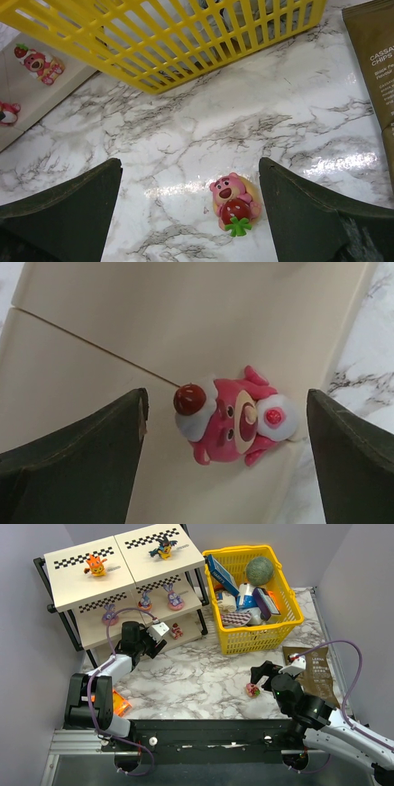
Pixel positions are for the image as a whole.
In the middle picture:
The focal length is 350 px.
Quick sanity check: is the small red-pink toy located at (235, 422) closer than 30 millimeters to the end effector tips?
yes
